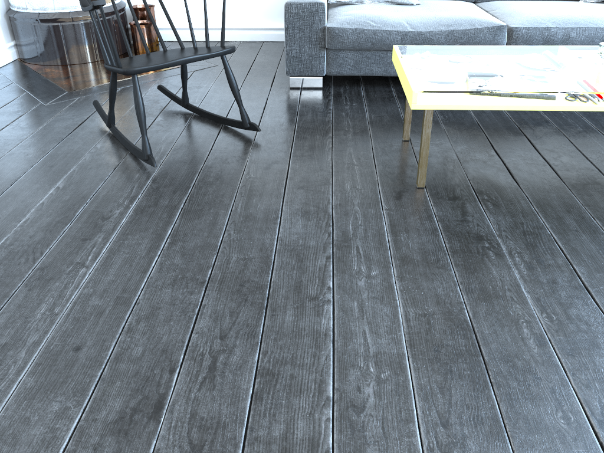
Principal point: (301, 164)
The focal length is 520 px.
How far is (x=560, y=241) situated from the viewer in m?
1.61

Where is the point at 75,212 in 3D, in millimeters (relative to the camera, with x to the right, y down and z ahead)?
(-779, 164, 1790)

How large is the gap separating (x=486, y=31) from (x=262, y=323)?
2078mm

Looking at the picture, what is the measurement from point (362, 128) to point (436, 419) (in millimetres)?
1530

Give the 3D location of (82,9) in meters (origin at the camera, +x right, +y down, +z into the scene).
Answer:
(-0.89, -0.63, 2.10)

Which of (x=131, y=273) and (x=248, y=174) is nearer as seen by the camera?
(x=131, y=273)

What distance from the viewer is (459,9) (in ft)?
9.84

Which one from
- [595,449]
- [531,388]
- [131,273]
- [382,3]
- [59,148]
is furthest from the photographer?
[382,3]

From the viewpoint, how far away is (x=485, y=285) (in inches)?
56.1

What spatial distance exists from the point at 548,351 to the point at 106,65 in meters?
1.88

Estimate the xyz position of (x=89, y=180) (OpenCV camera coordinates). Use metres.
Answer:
(-0.81, 0.06, 1.99)

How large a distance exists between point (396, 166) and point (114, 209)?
1073 mm

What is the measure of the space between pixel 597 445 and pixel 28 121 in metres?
2.56

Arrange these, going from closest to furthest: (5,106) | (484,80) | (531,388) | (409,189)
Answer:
1. (531,388)
2. (409,189)
3. (5,106)
4. (484,80)

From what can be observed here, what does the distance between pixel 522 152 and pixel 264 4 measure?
7.75ft

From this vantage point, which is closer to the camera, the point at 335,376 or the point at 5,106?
the point at 335,376

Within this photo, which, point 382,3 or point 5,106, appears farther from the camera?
point 382,3

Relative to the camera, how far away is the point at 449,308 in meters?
1.35

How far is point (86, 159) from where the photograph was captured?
84.9 inches

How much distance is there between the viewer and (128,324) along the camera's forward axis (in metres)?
1.31

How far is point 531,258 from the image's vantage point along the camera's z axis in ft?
5.03

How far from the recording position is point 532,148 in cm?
222

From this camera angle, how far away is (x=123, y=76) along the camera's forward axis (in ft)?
10.5
